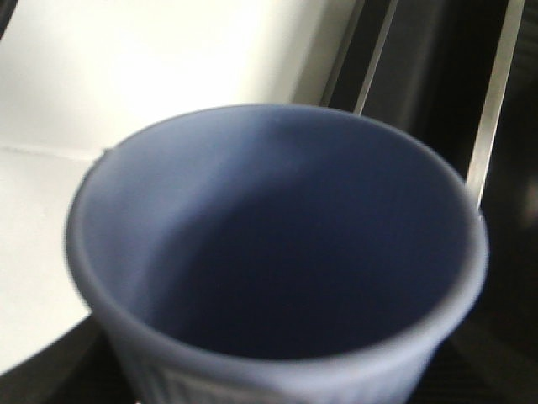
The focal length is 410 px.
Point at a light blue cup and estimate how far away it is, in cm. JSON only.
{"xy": [270, 254], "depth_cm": 11.7}
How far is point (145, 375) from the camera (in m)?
0.066
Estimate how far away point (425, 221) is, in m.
0.089
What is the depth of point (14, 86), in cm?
35.4
